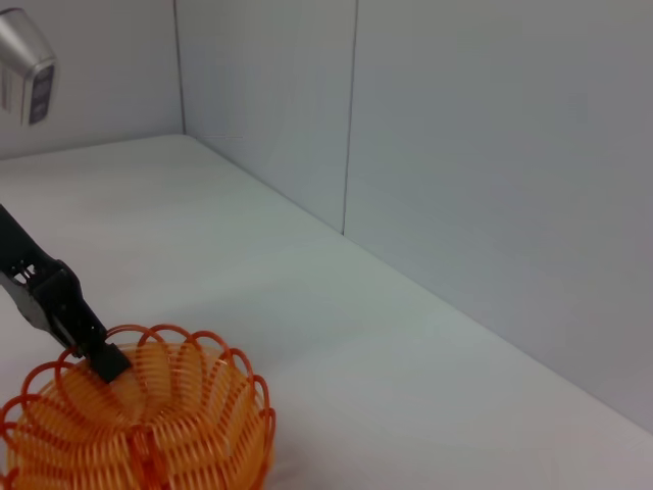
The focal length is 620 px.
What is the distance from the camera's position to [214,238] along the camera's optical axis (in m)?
0.619

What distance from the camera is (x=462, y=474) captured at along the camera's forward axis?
14.68 inches

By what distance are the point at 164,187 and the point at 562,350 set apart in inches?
18.87

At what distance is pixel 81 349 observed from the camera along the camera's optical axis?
36.7cm

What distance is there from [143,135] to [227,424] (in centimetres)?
61.2

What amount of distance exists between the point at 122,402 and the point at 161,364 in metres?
0.032

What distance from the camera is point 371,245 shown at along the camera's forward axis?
1.972 ft

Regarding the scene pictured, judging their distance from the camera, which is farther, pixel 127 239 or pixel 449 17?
pixel 127 239

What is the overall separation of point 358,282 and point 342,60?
20.2 cm

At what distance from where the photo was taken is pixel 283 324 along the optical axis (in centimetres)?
49.6

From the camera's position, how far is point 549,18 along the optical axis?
0.386m

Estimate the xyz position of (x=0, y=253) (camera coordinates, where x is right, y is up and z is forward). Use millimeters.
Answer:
(-173, -4, 325)

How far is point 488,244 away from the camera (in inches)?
18.85

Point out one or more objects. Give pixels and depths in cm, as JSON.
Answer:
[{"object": "basket", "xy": [154, 430], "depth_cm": 37.0}, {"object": "grey wall", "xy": [490, 153], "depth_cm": 45.2}]

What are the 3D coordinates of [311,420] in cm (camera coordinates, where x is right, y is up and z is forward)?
(-1.4, -11.3, 40.4)

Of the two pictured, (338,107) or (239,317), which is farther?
(338,107)

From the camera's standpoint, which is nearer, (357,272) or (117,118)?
(357,272)

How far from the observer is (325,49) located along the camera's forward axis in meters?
0.578
